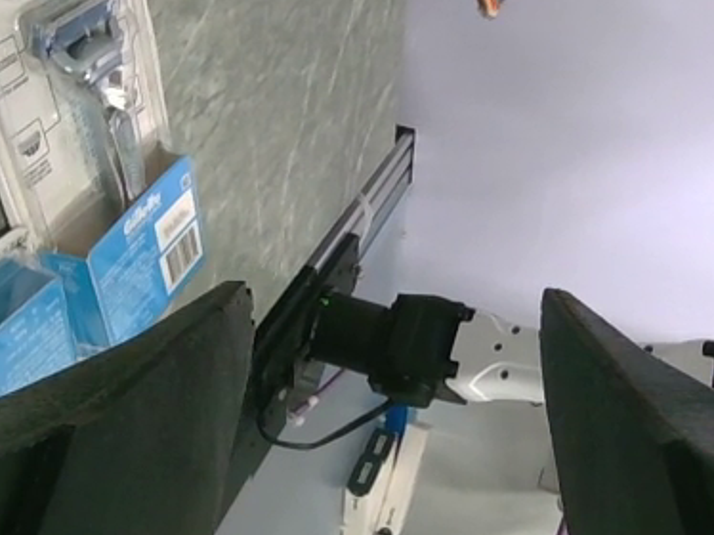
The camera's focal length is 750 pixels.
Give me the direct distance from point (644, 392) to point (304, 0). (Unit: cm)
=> ~45.7 cm
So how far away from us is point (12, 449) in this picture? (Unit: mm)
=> ~71 mm
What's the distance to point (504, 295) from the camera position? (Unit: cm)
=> ~96.6 cm
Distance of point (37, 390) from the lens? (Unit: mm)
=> ~95 mm
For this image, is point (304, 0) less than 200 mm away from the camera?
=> no
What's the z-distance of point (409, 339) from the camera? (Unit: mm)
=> ~612 mm
